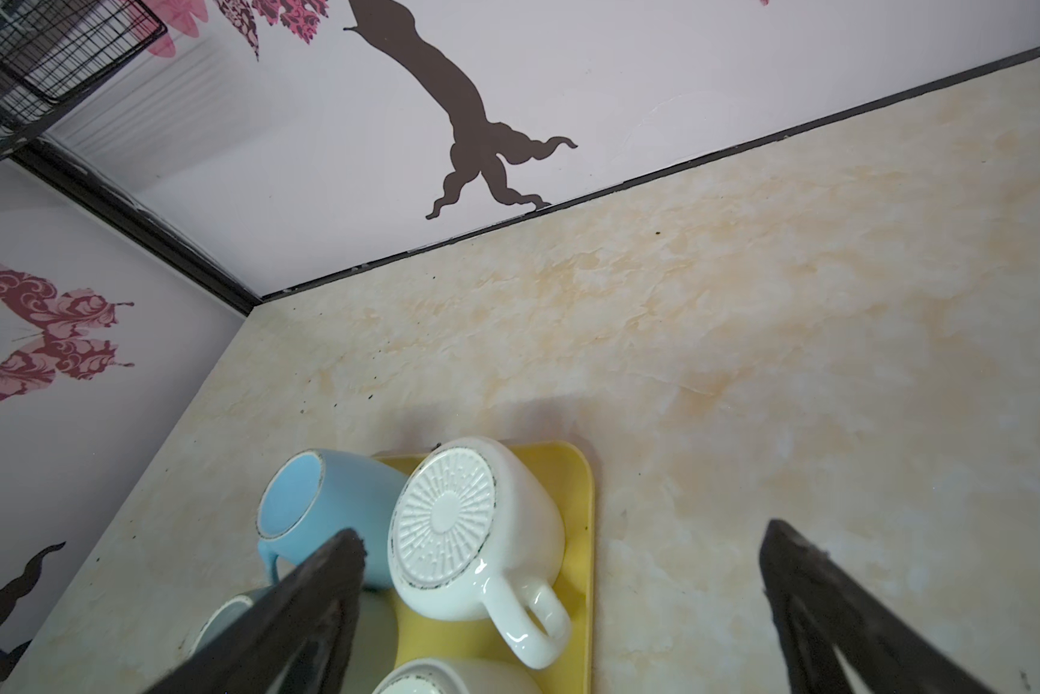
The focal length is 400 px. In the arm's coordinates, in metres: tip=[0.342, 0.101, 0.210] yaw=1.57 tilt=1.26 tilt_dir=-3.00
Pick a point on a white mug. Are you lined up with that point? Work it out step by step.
White mug: at (478, 530)
Where the gripper would land, going straight down: (700, 648)
Offset right in the image: about -0.093 m
Offset up in the image: about 0.044 m
Image right, in the arm's axes = (cos(yaw), sin(yaw)) = (cos(1.57), sin(1.57)) = (0.001, 1.000)
Image up, in the arm's axes = (-sin(yaw), cos(yaw)) = (-1.000, 0.001)
Move = offset right * image right + offset up * image up = -0.093 * (0.001, 1.000) + 0.044 * (-1.000, 0.001) = (-0.044, -0.093) m
Goal = tip + move = (0.342, 0.101) + (-0.044, -0.093) = (0.298, 0.008) m
Distance to move = sqrt((-0.044)^2 + (-0.093)^2) = 0.103 m
Lined up (within 0.02 m)? 0.103 >= 0.02, so no
